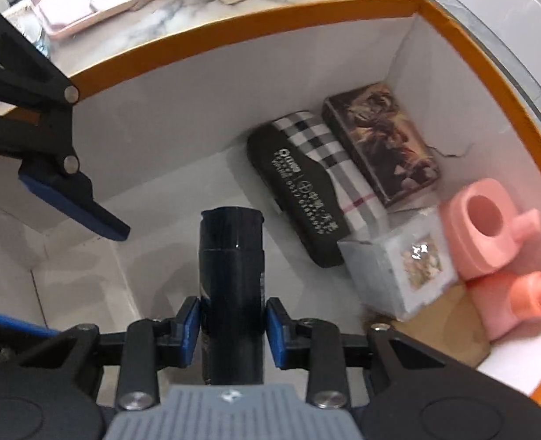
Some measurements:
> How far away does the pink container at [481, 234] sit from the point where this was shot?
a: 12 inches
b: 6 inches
b: 6 inches
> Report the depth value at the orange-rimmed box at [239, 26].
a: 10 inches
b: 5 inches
b: 5 inches
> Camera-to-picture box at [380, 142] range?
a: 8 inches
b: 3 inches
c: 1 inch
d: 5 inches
a: 8 inches
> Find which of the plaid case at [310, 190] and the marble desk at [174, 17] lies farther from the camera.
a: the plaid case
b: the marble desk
b: the marble desk
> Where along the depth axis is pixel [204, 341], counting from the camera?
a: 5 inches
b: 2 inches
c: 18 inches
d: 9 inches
a: 5 inches
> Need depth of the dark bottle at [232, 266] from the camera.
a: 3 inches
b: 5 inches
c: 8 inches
b: 5 inches
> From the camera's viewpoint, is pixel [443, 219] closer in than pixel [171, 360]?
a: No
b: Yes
a: No
